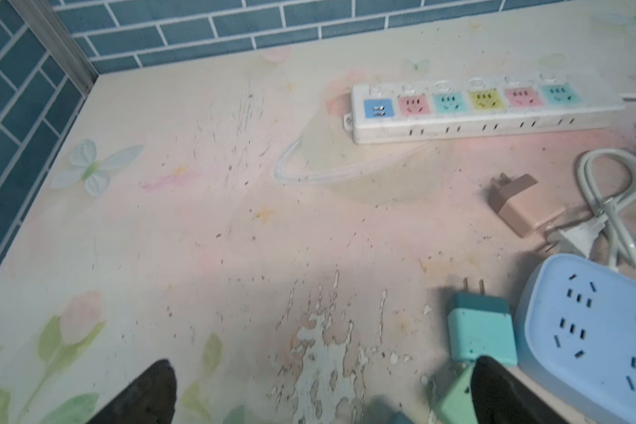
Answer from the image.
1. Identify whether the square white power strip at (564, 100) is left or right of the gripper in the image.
right
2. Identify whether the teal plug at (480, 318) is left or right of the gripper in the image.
right
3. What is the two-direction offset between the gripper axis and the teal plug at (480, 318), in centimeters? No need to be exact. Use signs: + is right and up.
[12, -9]
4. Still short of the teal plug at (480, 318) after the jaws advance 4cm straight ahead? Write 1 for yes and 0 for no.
1
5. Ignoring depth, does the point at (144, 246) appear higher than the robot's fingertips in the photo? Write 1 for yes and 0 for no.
1
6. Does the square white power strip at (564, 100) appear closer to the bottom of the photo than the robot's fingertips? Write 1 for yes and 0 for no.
0
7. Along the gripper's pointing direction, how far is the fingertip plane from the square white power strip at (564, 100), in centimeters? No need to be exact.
28
